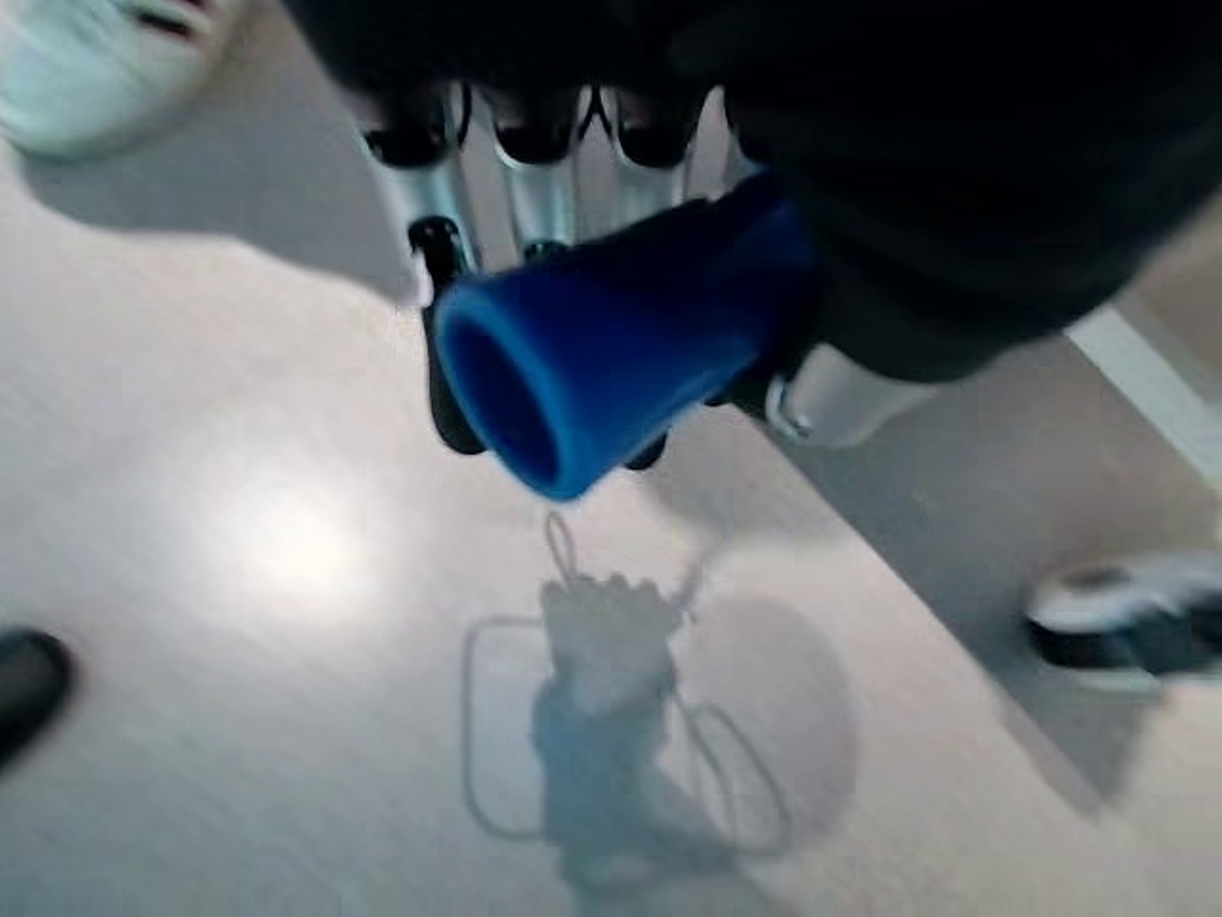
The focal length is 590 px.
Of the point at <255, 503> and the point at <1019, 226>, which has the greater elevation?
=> The point at <1019, 226>
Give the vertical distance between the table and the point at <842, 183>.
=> Approx. 335 millimeters
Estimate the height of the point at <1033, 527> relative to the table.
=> Approx. 0 millimeters
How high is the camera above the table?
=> Approx. 377 millimeters
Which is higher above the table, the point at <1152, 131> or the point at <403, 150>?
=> The point at <1152, 131>
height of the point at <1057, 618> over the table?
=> Approx. 42 millimeters
